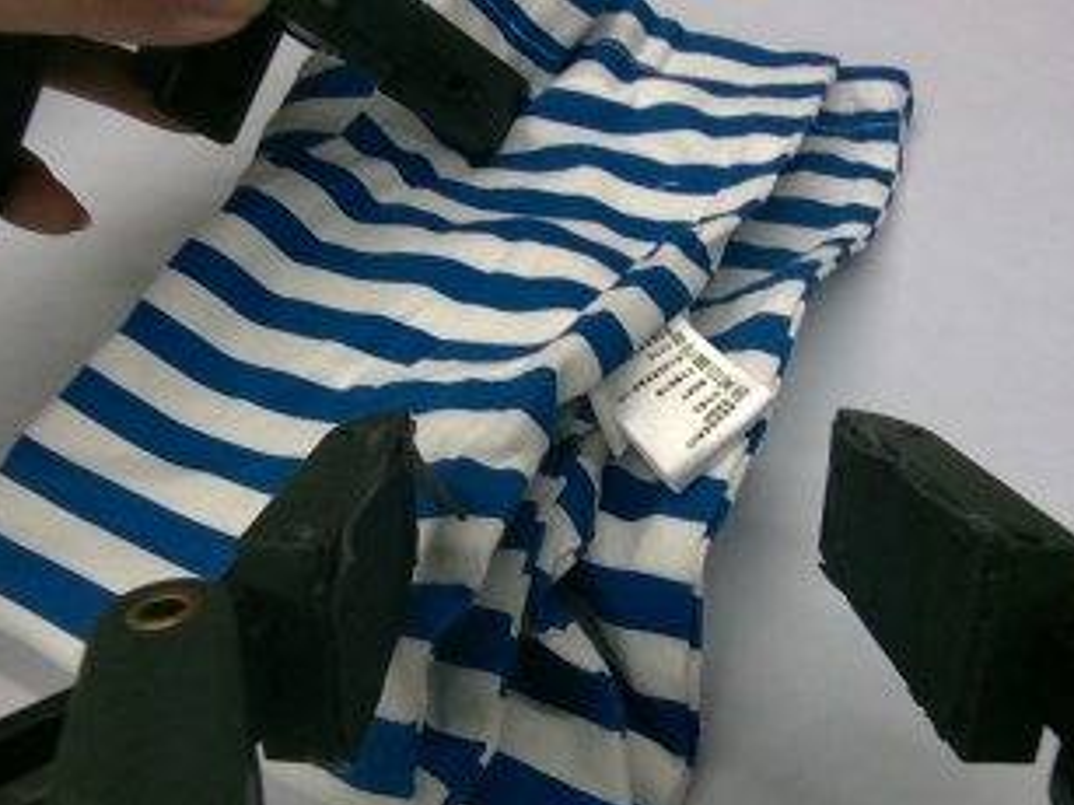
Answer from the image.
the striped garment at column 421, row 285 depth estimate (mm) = 162
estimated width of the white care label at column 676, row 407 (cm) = 2.1
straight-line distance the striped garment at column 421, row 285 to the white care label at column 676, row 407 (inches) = 2.6
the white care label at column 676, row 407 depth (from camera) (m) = 0.127
